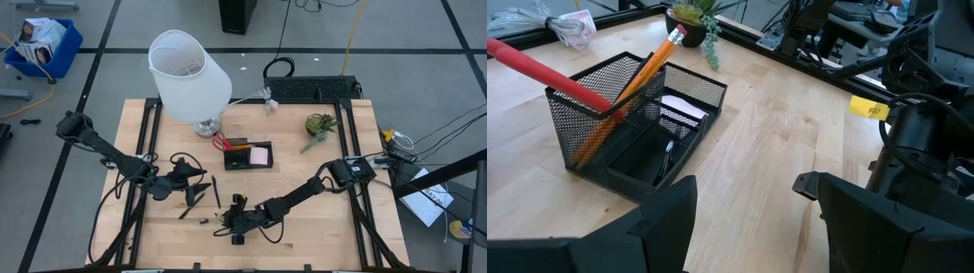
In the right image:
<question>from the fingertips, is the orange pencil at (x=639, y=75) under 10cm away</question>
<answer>No.</answer>
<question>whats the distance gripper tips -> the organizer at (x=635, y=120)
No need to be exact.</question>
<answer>Around 20cm.</answer>
